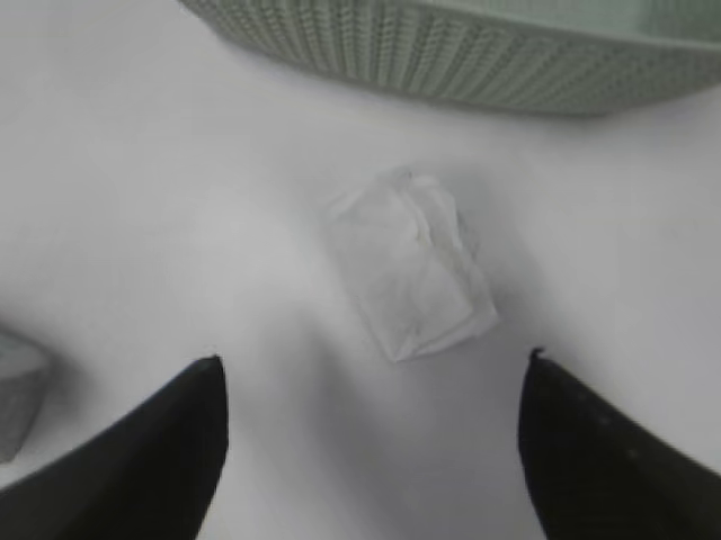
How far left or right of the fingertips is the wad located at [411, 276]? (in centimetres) 1.4 to the right
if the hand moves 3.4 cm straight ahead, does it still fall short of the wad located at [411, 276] Yes.
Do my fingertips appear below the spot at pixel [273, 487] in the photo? No.
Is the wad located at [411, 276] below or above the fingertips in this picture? Above.
